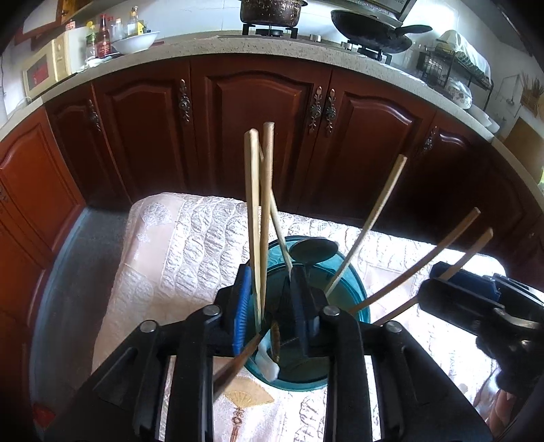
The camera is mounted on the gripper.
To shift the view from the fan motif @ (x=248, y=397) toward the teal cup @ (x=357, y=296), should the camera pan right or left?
Right.

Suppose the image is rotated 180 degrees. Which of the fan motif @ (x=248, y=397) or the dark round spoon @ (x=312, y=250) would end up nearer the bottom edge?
The dark round spoon.

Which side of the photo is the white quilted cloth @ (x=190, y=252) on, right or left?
Left.

